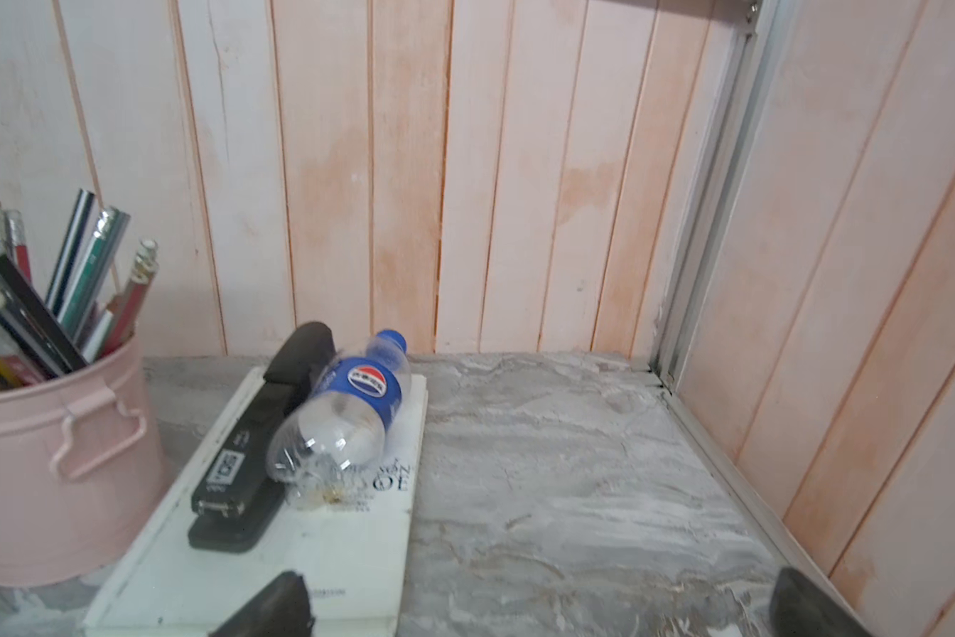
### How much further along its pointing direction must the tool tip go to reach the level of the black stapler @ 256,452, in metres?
0.158 metres

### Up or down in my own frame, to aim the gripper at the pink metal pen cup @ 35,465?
Down

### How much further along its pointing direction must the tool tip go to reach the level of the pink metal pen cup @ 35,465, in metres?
0.116 metres

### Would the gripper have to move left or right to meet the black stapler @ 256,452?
Left

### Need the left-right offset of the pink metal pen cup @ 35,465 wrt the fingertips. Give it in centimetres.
Left: 25.2 centimetres

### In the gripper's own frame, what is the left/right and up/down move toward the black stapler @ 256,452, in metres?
Left: 0.172 metres and down: 0.102 metres

